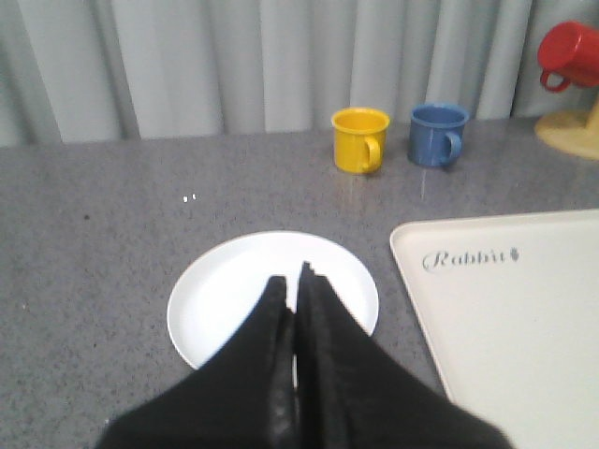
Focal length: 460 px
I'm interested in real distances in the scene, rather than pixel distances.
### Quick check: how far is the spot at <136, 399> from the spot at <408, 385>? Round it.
0.34 m.

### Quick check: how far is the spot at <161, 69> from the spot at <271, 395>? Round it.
0.68 m.

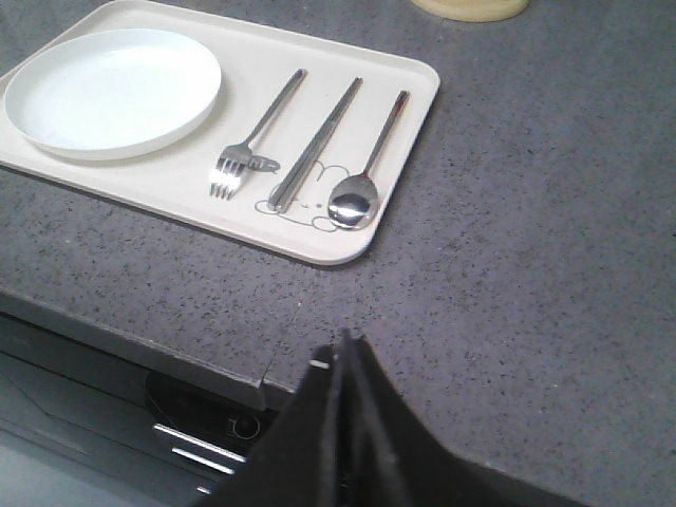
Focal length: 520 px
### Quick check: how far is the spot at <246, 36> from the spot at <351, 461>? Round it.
0.54 m.

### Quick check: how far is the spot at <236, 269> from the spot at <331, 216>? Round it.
0.08 m.

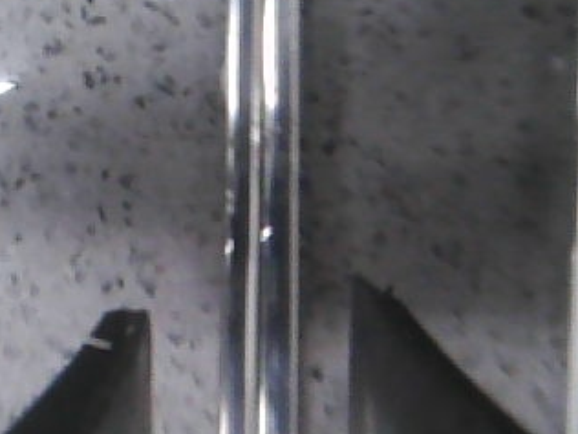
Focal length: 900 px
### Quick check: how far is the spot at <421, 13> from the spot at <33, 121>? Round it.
0.07 m.

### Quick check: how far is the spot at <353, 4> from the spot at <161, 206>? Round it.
0.05 m.

